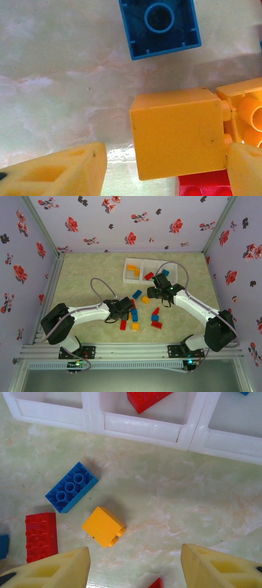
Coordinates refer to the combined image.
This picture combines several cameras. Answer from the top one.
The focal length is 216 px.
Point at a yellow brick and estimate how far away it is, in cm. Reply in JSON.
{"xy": [177, 133], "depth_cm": 9.0}
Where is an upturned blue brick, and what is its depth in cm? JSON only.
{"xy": [158, 15], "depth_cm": 10.6}
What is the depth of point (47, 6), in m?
0.113
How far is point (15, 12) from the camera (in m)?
0.113
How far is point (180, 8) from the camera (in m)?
0.110
